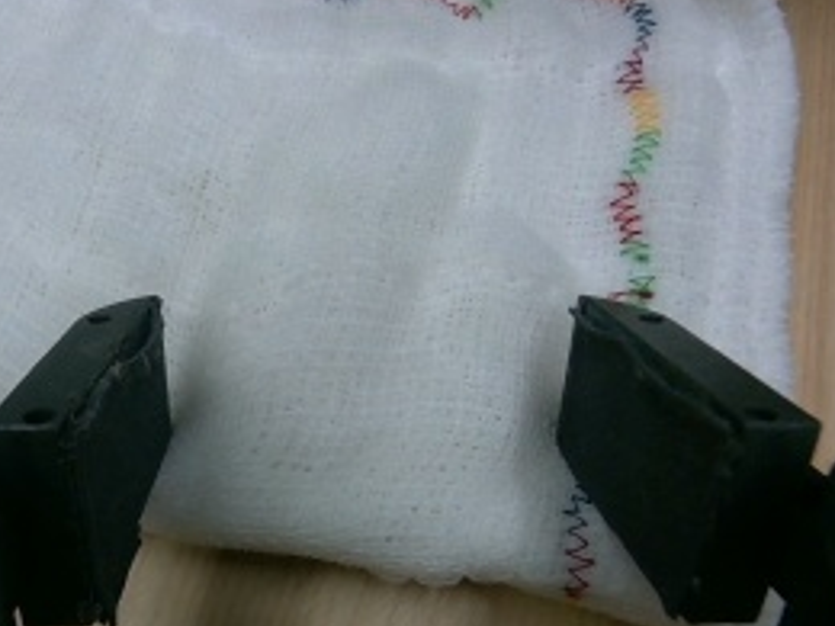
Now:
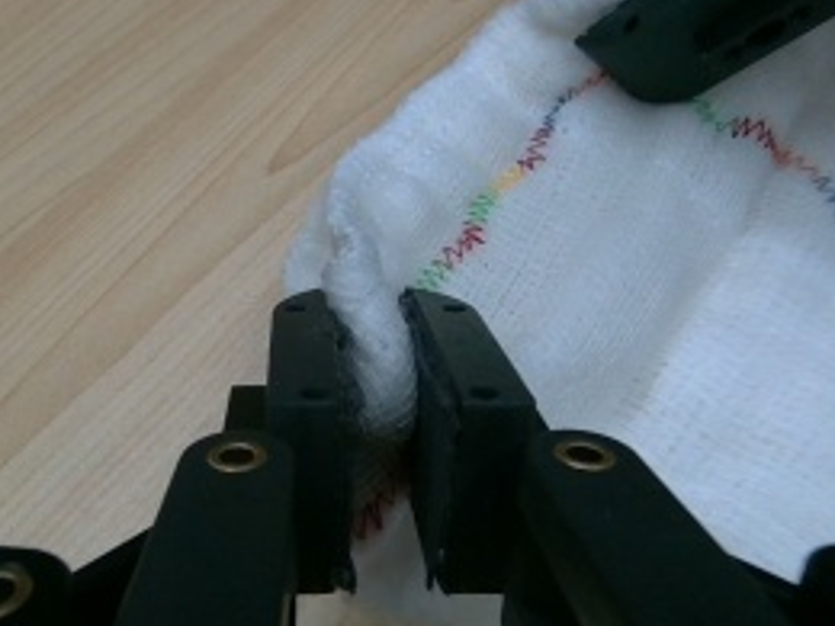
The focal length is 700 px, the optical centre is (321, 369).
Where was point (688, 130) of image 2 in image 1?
out of view
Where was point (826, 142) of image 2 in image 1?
out of view
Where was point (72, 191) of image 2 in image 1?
out of view
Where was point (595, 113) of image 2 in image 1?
out of view
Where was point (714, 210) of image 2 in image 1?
out of view
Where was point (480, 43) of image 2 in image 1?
out of view
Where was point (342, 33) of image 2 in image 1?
out of view
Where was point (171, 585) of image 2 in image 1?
on the gripper
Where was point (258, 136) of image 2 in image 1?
out of view
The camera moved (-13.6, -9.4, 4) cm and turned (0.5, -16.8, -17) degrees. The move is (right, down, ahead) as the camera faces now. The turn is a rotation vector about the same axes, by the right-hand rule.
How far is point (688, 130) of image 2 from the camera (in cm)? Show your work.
In image 1: out of view, so can't triangulate
Depth ≈ 12.7 cm
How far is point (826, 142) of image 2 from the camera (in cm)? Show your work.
In image 1: out of view, so can't triangulate
Depth ≈ 13.7 cm
